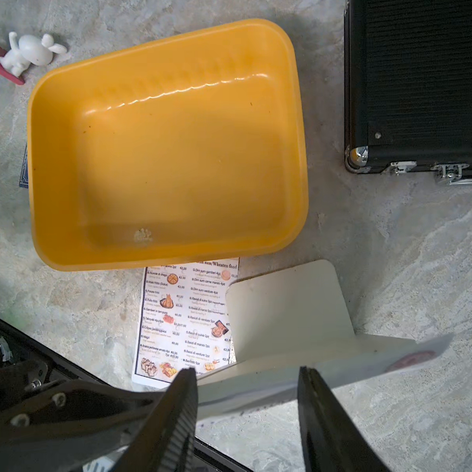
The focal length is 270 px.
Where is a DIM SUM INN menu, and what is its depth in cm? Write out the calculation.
Pixel: (184, 327)
Edges: (140, 320), (229, 324)
Apparent size = sqrt((229 - 140)^2 + (324 - 320)^2) = 89 px
Actual size: about 13.1 cm
Distance = focal length * actual size / apparent size = 270 * 13.1 / 89 = 39.7 cm
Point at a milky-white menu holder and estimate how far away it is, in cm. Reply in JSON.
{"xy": [291, 327], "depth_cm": 34.4}
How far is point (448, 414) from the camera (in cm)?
31.1
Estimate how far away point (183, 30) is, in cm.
38.8
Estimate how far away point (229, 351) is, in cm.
35.8
